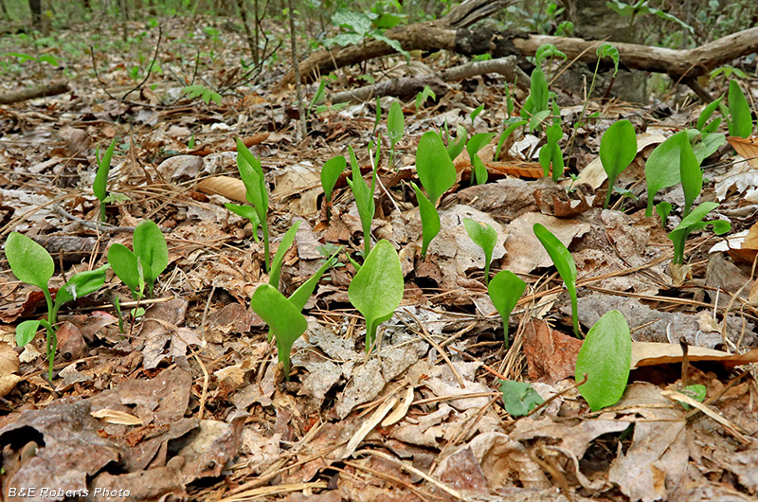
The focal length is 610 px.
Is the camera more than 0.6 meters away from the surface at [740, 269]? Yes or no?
No.

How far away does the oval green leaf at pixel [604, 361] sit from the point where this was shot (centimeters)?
About 28.0 centimeters.

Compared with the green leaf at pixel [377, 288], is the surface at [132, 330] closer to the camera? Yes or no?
No.

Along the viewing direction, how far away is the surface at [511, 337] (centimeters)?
About 35.4 centimeters.

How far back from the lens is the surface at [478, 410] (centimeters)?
About 29.9 centimeters.

